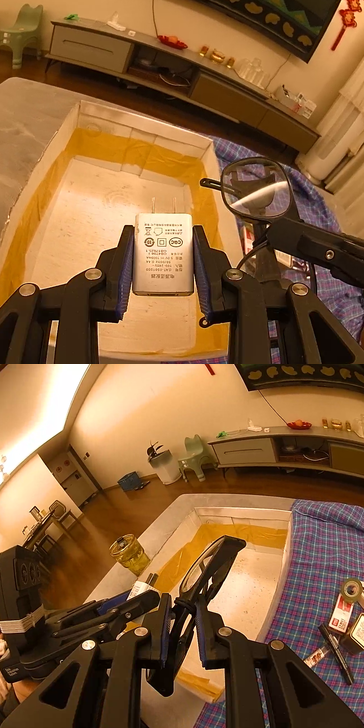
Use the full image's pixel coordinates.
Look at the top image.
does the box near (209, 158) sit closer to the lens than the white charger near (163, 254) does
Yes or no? No.
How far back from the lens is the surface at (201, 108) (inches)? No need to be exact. Roughly 67 in from the viewpoint.
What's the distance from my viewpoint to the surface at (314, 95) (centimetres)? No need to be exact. Looks like 174 cm.
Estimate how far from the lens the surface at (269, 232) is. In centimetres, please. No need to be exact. Close to 12 cm.
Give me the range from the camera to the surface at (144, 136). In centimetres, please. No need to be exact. Estimated at 34 cm.
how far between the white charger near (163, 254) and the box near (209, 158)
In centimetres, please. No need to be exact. Straight line: 26 cm.
